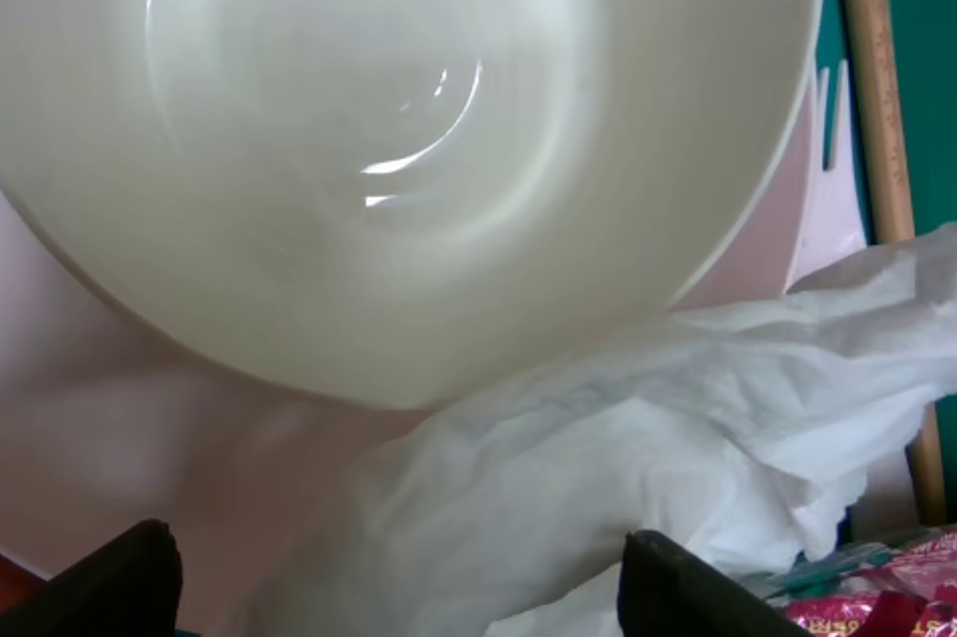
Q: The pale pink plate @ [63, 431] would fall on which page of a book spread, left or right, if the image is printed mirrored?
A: right
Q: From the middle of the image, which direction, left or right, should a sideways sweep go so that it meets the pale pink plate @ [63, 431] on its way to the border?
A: left
